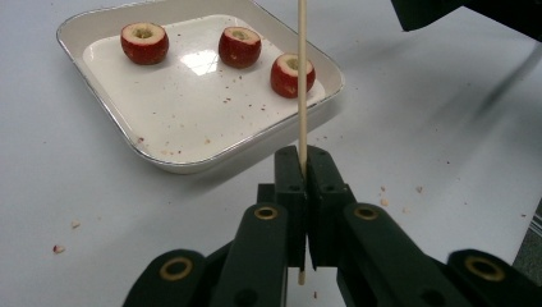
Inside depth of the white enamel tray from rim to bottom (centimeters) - 1.5 centimetres
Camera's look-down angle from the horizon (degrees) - 51°
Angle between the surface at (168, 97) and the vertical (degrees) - 89°
